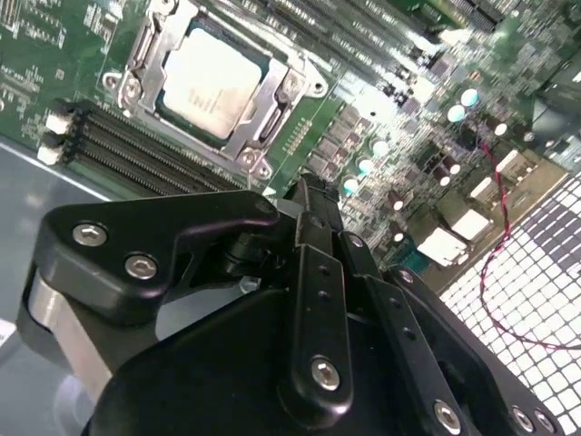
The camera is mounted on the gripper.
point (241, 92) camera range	18.2 cm
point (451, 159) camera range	19.5 cm
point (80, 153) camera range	20.5 cm
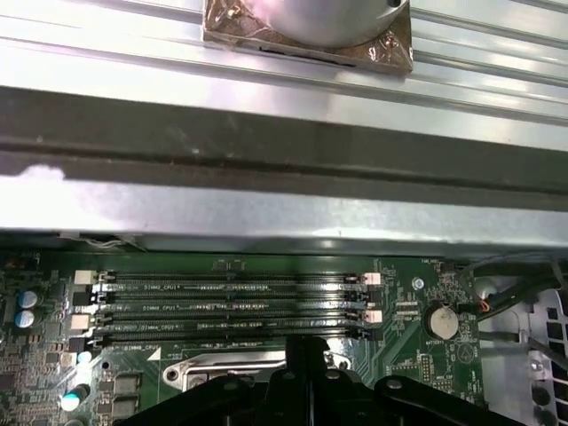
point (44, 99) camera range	4.7 cm
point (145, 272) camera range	18.4 cm
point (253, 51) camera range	25.1 cm
